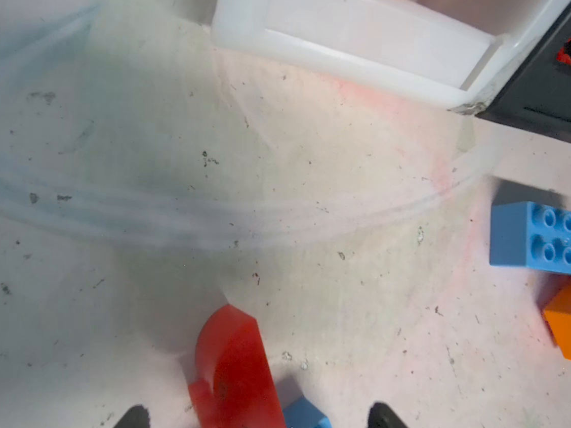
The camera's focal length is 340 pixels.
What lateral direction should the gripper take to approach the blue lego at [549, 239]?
Right

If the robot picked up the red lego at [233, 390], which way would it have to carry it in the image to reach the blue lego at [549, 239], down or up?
Up

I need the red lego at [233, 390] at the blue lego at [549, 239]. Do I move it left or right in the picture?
Right

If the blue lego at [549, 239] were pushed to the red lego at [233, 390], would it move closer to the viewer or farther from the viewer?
Closer

